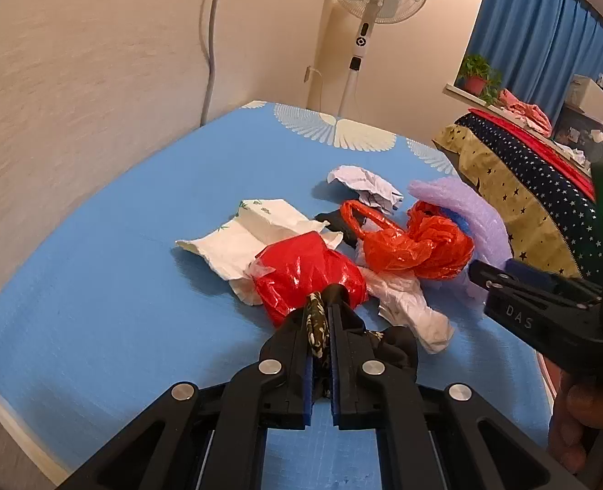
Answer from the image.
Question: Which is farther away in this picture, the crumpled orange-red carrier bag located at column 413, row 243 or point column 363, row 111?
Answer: point column 363, row 111

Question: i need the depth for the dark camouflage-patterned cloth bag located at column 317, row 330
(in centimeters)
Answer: around 10.1 centimeters

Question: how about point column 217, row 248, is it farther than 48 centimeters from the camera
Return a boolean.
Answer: false

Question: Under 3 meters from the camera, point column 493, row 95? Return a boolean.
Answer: true

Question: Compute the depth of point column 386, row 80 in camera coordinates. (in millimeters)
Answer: around 1326 millimeters

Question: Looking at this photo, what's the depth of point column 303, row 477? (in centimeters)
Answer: around 11.2 centimeters

